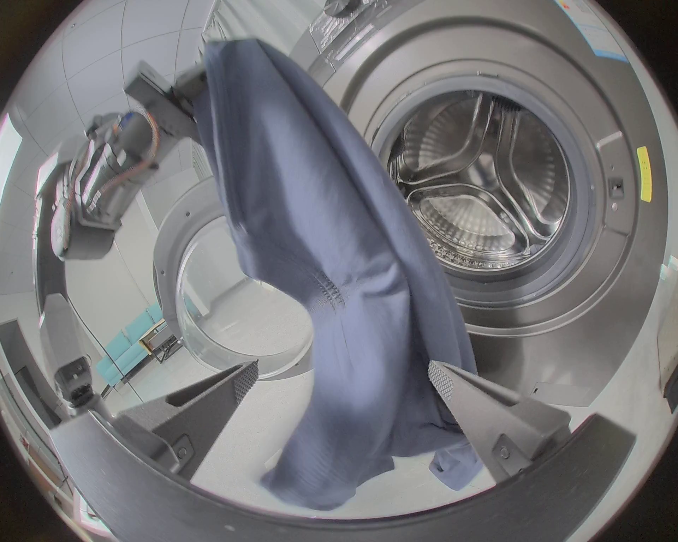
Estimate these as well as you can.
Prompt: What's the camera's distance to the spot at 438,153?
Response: Close to 40.6 cm.

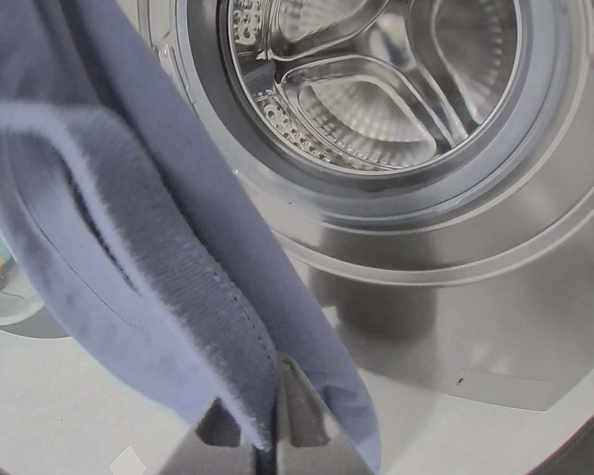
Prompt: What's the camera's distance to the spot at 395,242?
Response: Close to 21.7 cm.

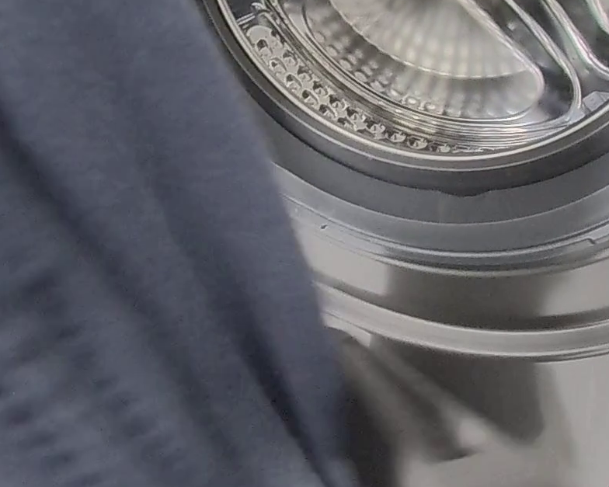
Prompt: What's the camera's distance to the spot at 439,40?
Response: Close to 41.1 cm.

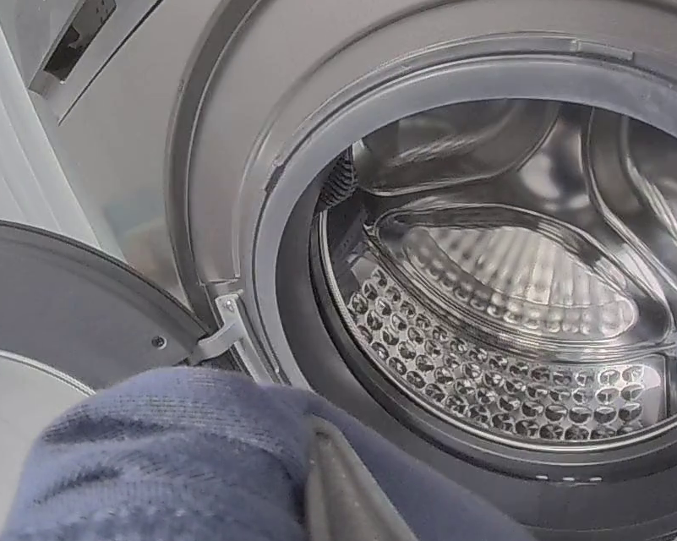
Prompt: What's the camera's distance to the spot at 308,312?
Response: Close to 33.1 cm.

